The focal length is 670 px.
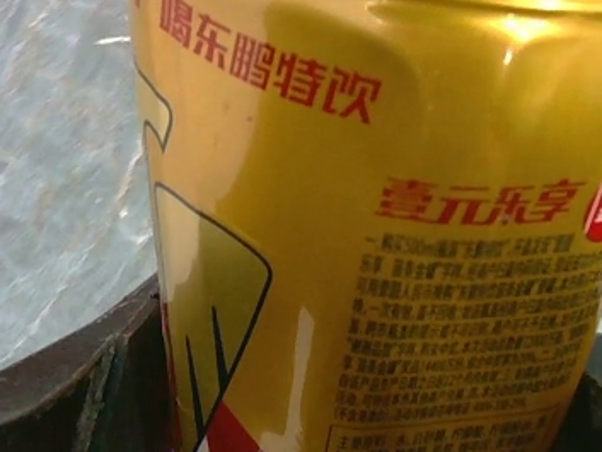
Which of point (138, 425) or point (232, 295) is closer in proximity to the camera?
point (232, 295)

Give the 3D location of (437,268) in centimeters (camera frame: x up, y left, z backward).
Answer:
(-0.4, -1.3, -6.3)

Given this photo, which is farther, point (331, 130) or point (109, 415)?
point (109, 415)

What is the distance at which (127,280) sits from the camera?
340 mm

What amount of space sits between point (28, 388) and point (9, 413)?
0.036 feet

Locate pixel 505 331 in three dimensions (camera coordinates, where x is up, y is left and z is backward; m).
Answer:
(-0.011, -0.022, -0.070)

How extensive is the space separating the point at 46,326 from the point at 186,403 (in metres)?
0.282

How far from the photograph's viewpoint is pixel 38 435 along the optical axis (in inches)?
3.01

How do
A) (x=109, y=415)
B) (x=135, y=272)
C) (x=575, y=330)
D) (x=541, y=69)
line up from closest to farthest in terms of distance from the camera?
(x=541, y=69) → (x=575, y=330) → (x=109, y=415) → (x=135, y=272)

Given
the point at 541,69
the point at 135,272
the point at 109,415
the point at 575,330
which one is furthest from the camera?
the point at 135,272

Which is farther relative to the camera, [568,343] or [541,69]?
[568,343]

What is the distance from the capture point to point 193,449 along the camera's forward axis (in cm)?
9.5

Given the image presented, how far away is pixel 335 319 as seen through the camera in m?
0.068

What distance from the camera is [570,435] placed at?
3.45 inches

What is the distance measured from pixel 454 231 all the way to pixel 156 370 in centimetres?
7.4

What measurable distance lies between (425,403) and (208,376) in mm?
27

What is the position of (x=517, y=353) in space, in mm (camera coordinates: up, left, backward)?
(-14, -24, -73)

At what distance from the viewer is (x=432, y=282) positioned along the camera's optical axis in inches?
2.53

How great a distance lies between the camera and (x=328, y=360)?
2.81 inches

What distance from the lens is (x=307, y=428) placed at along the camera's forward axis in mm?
78

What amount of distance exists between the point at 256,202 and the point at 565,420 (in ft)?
0.180

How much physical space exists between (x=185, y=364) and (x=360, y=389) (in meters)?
0.026

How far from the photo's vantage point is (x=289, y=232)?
2.54 inches
